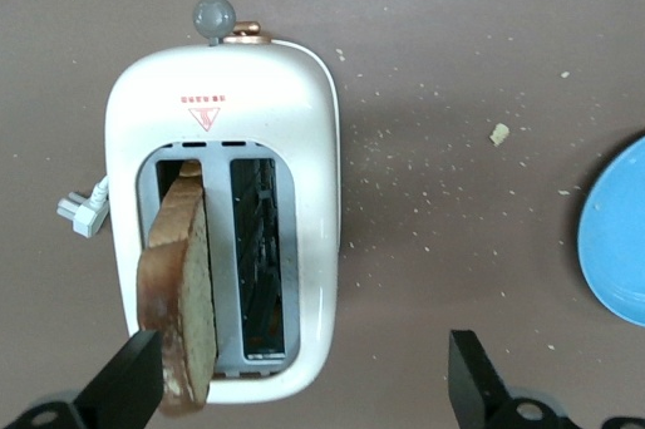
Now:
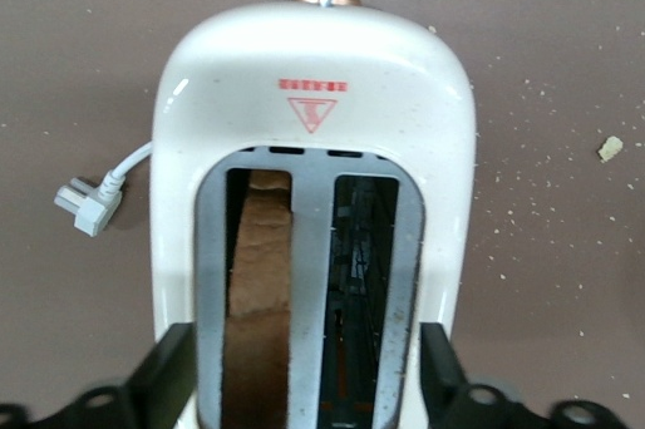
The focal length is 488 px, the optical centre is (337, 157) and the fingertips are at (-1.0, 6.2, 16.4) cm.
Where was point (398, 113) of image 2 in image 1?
[262, 112]
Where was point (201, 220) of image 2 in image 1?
[142, 198]
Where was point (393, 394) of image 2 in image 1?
[294, 319]
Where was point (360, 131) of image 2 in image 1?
[239, 126]
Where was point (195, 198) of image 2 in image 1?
[135, 183]
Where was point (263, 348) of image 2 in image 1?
[167, 261]
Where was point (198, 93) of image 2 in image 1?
[129, 111]
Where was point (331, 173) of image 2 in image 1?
[227, 158]
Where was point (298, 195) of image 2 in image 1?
[206, 175]
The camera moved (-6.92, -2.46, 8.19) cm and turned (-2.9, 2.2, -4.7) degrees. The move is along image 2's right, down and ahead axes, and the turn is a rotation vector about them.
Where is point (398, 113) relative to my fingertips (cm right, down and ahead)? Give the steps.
Same point in image 1: (262, 112)
Lens distortion: small
Without the rotation = (262, 112) rotated by (2.9, -2.2, 4.7) degrees = (247, 80)
Parallax in x = 247 - 398 = -151 px
Pixels from centre = 247 - 337 = -90 px
Depth = (focal length × move right - pixels from centre × move ahead) / parallax = (488 × (-6.92) - (-90) × 8.19) / (-151) = (-3376.96 - (-737.1)) / (-151) = -2639.86 / (-151) = 17.5 cm
Right of the camera = (x - centre x) × depth / focal length = (398 - 337) × 17.5 / 488 = 2.2 cm
Down from the camera = (y - centre y) × depth / focal length = (113 - 157) × 17.5 / 488 = -1.6 cm
From the fingertips = (right, down, depth) - fingertips = (2.2, -1.6, 17.5) - (-1.0, 6.2, 16.4) = (3.2, -7.8, 1.1) cm
Is that point where the fingertips would close? no
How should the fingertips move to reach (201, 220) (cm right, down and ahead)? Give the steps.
Same point in image 1: (142, 198)
Lens distortion: small
Without the rotation = (142, 198) rotated by (2.9, -2.2, 4.7) degrees = (119, 157)
Parallax in x = 119 - 201 = -82 px
Pixels from centre = 119 - 337 = -218 px
Depth = (focal length × move right - pixels from centre × move ahead) / parallax = (488 × (-6.92) - (-218) × 8.19) / (-82) = (-3376.96 - (-1785.42)) / (-82) = -1591.54 / (-82) = 19.4 cm
Right of the camera = (x - centre x) × depth / focal length = (201 - 337) × 19.4 / 488 = -5.4 cm
Down from the camera = (y - centre y) × depth / focal length = (220 - 157) × 19.4 / 488 = 2.5 cm
From the fingertips = (right, down, depth) - fingertips = (-5.4, 2.5, 19.4) - (-1.0, 6.2, 16.4) = (-4.4, -3.7, 3.0) cm
Is that point where the fingertips would close? no
